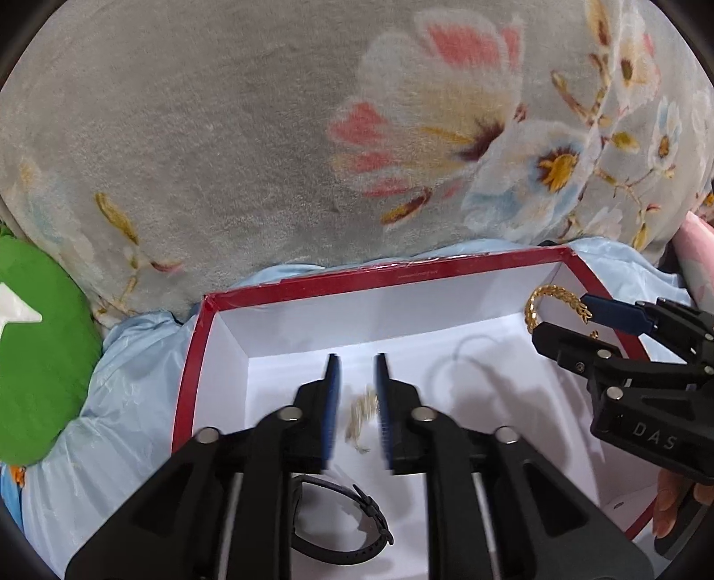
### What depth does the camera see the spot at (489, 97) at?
Roughly 172 mm from the viewpoint.

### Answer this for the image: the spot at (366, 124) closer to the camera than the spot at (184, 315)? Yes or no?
yes

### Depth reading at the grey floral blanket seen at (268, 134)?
Around 177 mm.

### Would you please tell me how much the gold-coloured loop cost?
Sorry, the photo can't show its price.

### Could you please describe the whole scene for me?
A white box with a red rim sits on pale blue fabric, with a black band and a small, blurry beige item inside it. Black gripper jaws reach in from the bottom, while another black gripper on the right, with a hand near it, holds a gold-coloured chain-like loop. Behind the box is a large grey floral cloth, and something green and rounded is on the left.

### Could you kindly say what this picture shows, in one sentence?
It shows black grippers over and beside an open, red-rimmed white box, with one of them holding a gold-coloured loop in front of a floral cloth.

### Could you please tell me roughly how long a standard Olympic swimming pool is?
It is 50 metres long.

